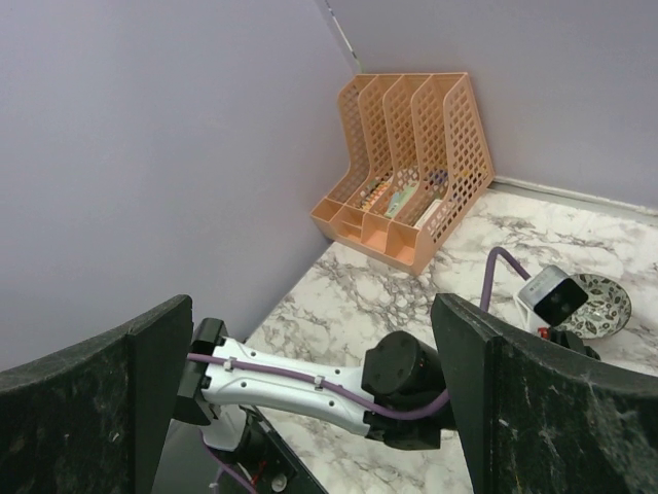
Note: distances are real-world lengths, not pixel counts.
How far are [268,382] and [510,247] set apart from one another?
593 mm

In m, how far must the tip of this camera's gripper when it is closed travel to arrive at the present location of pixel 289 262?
0.915

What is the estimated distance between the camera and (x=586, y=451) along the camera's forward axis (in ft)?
0.204

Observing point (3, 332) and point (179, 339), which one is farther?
point (3, 332)

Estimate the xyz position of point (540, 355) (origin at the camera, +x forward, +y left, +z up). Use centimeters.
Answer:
(8.5, -4.4, -2.3)

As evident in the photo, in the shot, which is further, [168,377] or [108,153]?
[108,153]

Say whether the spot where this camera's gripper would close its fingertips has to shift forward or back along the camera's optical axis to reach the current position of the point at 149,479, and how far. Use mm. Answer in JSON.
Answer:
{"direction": "back", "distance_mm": 38}

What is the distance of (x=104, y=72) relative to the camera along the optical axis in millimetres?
686

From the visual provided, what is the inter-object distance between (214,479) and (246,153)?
0.671 m

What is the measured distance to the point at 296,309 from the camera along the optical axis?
3.225 feet

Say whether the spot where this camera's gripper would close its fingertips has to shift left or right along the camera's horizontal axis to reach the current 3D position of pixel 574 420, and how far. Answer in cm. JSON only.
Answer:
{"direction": "right", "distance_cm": 4.6}

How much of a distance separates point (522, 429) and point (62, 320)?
2.883 feet

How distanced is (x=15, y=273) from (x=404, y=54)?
86.0 centimetres

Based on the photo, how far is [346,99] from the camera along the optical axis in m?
1.009

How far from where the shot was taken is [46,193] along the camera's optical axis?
687 mm

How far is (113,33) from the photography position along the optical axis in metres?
0.678

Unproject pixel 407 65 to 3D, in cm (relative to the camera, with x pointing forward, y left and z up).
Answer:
(88.5, -16.9, 40.3)

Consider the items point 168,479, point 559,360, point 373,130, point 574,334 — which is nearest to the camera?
point 559,360

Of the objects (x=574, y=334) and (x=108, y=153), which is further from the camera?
(x=108, y=153)

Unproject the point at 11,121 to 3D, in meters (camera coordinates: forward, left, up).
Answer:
(0.631, 0.504, 0.200)

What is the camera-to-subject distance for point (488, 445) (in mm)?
99

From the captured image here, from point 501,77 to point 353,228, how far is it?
45.5cm

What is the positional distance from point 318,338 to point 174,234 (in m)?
0.380

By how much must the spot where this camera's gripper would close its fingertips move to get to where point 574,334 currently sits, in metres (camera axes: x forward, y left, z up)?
(0.175, -0.204, -0.051)

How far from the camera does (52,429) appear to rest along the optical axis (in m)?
0.073

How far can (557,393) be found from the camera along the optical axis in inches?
2.70

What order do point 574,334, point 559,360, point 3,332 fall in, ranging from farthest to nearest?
point 3,332 > point 574,334 > point 559,360
